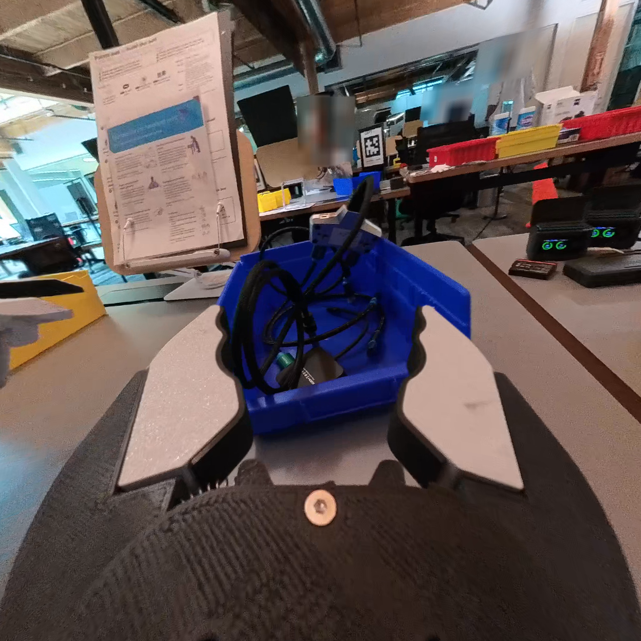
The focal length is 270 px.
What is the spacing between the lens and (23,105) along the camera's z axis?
16.213 feet

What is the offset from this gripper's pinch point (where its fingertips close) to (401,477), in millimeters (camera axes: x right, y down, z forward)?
(18, 42, -85)

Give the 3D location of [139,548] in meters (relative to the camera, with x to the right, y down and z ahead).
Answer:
(-0.030, 0.038, 0.045)

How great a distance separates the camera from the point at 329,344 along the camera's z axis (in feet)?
1.151

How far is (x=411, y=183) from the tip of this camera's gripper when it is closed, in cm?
177.2

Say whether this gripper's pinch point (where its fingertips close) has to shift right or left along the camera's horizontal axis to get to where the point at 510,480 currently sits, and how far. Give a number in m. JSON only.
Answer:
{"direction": "right", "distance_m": 0.041}

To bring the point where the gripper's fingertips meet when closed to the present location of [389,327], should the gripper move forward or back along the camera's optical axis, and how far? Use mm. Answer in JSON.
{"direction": "forward", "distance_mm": 215}

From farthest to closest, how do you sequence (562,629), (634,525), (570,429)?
(570,429) → (634,525) → (562,629)

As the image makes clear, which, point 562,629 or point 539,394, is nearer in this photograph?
point 562,629

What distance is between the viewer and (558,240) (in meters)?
0.439

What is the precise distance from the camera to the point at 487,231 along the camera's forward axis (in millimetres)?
2868

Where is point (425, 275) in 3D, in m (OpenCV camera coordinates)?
(0.103, -0.044, 0.264)

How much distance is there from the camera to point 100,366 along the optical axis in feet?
1.371

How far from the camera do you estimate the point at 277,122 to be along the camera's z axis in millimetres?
1440

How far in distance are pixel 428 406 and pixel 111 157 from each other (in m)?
0.727

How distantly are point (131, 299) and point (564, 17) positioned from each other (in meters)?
8.263

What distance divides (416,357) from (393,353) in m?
0.222

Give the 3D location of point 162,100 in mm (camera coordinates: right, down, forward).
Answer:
(-301, -418, 511)

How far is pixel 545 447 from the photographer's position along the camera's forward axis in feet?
0.211

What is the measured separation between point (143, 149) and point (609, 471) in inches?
30.05

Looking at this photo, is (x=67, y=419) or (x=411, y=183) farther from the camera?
(x=411, y=183)

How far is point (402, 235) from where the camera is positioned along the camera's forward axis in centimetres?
316.3

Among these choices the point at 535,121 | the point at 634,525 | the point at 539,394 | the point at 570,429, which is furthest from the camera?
the point at 535,121

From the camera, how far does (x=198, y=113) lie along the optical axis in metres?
0.491

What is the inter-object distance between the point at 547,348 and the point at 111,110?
2.719ft

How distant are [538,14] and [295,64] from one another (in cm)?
458.3

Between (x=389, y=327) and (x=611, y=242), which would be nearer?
(x=389, y=327)
